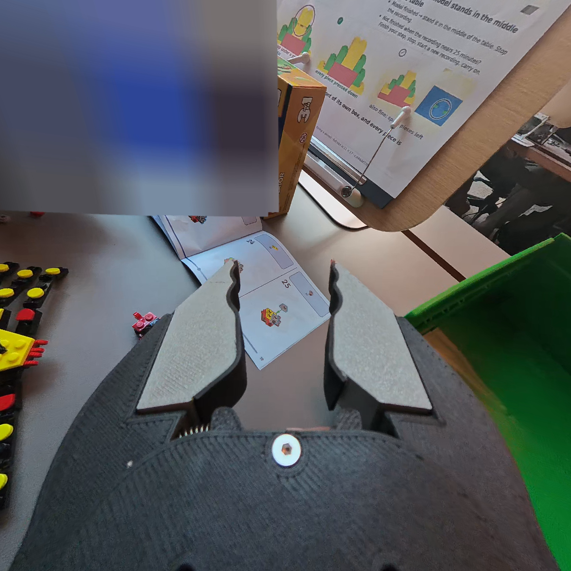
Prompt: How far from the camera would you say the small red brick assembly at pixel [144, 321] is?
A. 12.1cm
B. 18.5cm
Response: B

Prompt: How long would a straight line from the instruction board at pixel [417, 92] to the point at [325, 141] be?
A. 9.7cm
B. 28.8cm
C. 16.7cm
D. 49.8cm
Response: A

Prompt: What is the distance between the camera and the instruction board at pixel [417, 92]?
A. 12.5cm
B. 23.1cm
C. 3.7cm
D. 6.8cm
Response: B

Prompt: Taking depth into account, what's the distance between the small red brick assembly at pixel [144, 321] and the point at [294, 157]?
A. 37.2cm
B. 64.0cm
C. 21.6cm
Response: C

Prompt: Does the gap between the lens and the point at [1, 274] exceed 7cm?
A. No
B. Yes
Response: B

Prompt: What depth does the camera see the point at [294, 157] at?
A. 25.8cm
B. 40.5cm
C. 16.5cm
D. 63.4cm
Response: A

